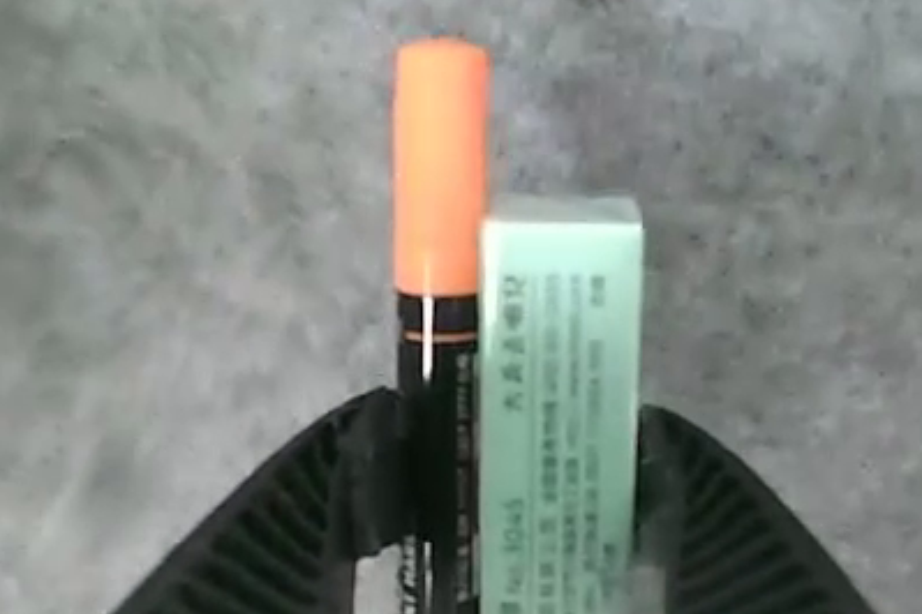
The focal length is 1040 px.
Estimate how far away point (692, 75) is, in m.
0.149
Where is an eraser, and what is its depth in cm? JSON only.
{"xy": [562, 402], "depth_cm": 11.4}
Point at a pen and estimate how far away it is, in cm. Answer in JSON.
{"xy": [442, 151], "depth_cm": 11.3}
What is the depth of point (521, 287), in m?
0.111
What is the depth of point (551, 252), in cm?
11.0
